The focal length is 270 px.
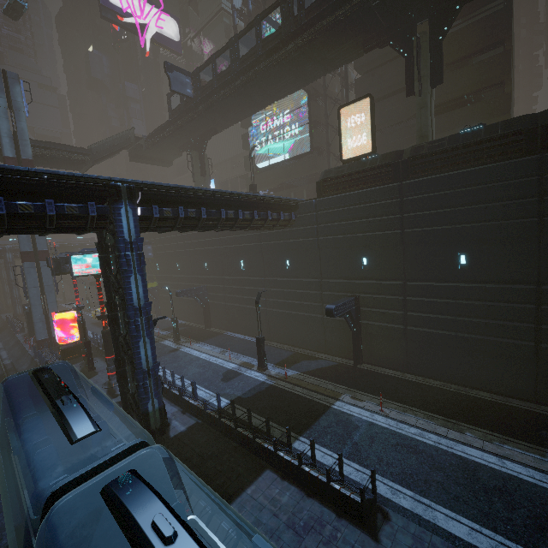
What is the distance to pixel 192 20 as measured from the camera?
49312 mm

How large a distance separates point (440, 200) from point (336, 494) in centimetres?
1462

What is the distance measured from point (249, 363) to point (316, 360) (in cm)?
507

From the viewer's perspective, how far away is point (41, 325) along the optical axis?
28.0 metres

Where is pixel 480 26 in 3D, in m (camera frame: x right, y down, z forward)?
(15.77, -18.90, 20.89)

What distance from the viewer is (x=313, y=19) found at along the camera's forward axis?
61.6 ft

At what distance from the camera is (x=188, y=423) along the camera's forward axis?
47.0ft

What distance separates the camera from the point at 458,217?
47.9 ft

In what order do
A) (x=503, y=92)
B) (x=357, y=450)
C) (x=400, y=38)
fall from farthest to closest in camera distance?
(x=503, y=92) > (x=400, y=38) > (x=357, y=450)

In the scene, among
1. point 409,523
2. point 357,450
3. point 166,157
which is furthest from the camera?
point 166,157

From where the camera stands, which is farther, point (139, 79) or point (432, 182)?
point (139, 79)

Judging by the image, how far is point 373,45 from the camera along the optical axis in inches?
773

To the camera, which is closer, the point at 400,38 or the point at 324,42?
the point at 400,38

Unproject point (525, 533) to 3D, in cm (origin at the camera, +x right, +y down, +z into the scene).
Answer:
(729, 754, 795)

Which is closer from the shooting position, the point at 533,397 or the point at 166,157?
the point at 533,397

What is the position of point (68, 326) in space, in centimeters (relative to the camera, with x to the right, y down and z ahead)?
(-2823, 722, 3756)

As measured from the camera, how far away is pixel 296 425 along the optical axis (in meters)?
13.5

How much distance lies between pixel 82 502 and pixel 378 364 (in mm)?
17621

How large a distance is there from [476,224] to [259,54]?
68.0ft

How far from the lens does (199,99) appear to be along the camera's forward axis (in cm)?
2777

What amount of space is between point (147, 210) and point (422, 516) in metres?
15.6

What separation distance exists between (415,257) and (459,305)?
11.4ft

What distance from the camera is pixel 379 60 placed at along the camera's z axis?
2648 centimetres
